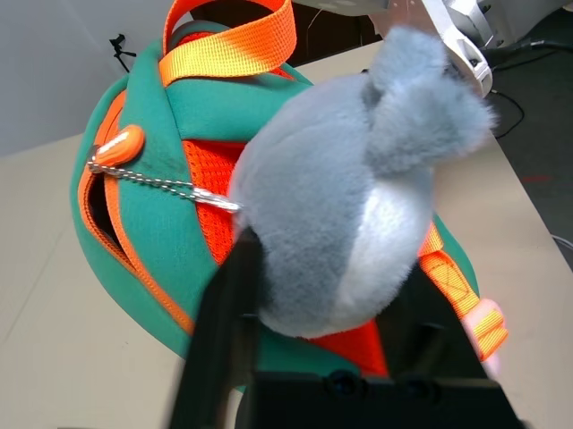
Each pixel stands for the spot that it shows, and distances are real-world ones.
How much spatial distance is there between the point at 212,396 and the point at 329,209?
0.047 meters

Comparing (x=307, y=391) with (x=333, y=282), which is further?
(x=333, y=282)

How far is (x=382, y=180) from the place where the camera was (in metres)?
0.082

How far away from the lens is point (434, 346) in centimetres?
7.9

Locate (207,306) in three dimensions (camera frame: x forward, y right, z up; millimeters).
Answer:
(81, -18, -21)

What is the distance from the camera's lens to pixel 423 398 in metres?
0.060

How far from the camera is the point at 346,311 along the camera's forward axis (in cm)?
9.0

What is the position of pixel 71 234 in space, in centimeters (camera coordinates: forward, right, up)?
(51.0, -31.3, -2.7)

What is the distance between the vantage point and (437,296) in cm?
8.8

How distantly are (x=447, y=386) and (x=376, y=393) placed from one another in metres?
0.013

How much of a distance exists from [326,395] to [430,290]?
0.146 feet

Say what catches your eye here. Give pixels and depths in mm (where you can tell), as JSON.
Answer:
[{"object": "whale charm", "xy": [341, 223], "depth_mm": 84}, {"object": "thin chain", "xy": [161, 187]}]

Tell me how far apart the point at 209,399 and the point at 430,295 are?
0.057m

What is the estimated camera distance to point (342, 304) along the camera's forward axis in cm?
8.9

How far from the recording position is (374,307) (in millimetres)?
89

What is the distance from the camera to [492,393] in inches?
2.42

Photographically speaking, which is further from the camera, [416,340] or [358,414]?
[416,340]
